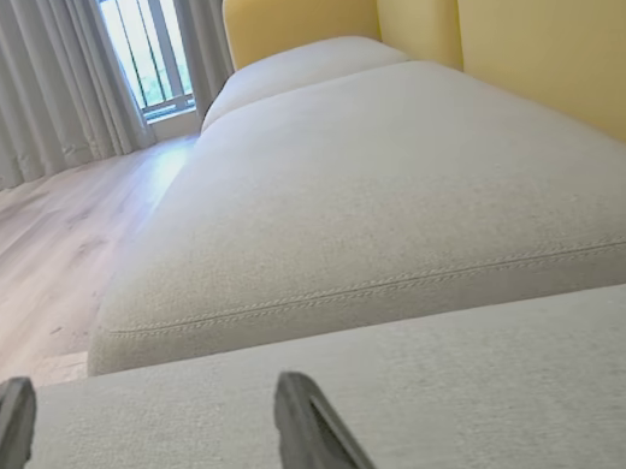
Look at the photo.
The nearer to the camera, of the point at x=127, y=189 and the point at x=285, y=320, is the point at x=285, y=320.
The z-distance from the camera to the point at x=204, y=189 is 0.8 m.
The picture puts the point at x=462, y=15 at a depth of 1.4 m.
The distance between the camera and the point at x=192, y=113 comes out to 3.6 m.
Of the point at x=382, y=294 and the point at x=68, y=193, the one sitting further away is the point at x=68, y=193.
